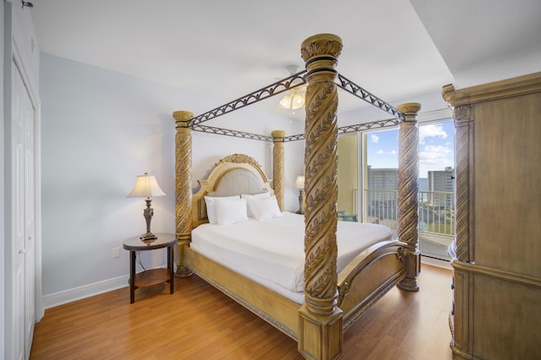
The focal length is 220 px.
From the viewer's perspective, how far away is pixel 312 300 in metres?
1.52

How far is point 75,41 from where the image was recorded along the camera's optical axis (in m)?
2.27

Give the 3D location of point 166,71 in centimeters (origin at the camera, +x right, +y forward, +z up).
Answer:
(-136, 292, 142)

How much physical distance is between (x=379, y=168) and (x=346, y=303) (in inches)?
143

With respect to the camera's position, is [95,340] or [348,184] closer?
[95,340]

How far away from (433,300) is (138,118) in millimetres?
4334

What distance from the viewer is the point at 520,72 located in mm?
2413

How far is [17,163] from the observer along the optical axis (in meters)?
1.43

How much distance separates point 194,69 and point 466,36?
114 inches

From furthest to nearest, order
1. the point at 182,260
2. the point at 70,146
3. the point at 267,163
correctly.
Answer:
the point at 267,163
the point at 182,260
the point at 70,146

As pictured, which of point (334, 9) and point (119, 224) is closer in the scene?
point (334, 9)

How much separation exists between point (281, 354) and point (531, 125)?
232 centimetres

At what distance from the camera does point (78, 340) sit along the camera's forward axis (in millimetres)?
1962

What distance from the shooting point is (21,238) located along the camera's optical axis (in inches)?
59.8

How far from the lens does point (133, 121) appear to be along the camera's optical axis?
303cm

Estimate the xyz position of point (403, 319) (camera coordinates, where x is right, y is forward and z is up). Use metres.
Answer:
(1.33, 2.23, -1.39)

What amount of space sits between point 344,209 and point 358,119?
6.87ft

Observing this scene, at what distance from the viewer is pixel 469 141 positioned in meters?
1.56

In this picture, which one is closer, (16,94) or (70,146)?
(16,94)

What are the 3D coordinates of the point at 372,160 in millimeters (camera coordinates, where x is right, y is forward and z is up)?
(2201, 4810, 420)

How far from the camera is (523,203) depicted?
1.37 metres

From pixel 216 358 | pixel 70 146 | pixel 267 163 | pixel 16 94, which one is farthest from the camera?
pixel 267 163

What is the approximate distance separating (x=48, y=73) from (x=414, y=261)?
15.6 ft
